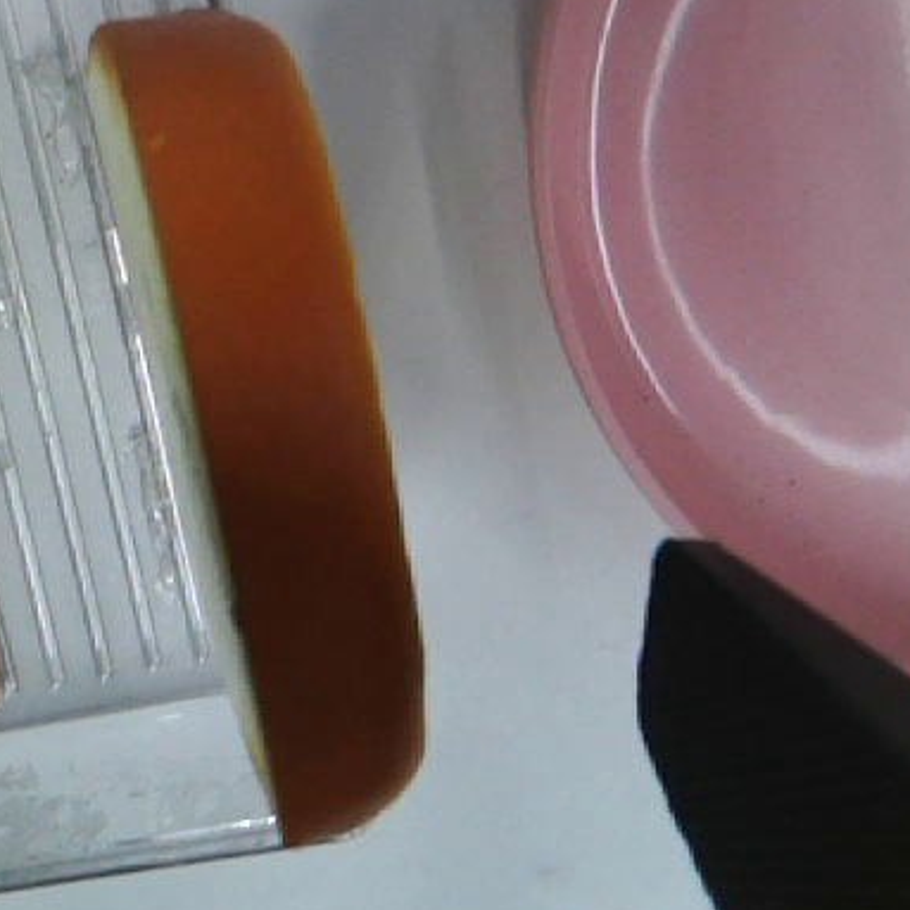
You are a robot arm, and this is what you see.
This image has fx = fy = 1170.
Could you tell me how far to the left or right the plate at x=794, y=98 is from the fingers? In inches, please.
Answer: 4.0 inches to the right
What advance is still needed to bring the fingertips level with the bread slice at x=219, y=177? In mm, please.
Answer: approx. 9 millimeters
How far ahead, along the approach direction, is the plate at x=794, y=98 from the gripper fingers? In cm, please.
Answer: approx. 12.7 centimeters
